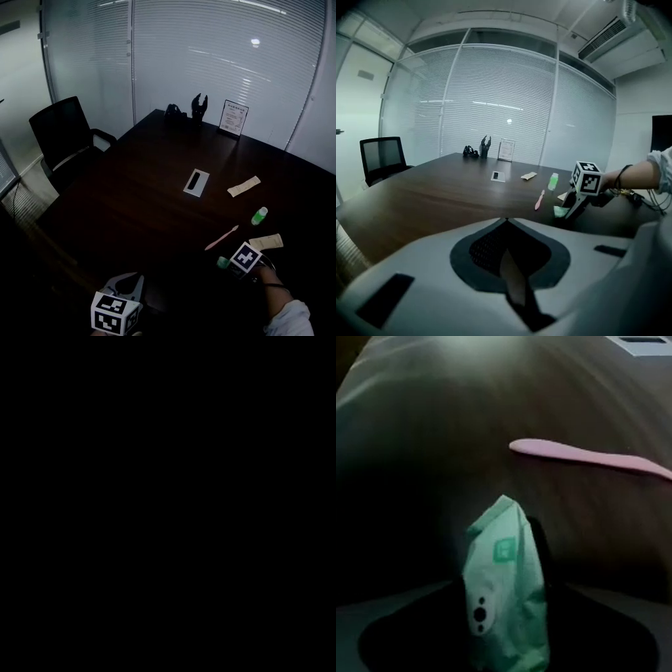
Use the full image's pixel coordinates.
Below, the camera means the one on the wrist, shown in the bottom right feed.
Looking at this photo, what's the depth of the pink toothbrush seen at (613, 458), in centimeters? 15.0 cm.
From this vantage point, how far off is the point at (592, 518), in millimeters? 136 mm.
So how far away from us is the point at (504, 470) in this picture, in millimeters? 166 mm.
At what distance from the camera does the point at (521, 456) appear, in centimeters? 16.9 cm.
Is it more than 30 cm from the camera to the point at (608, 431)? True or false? False.
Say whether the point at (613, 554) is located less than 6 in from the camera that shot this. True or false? True.
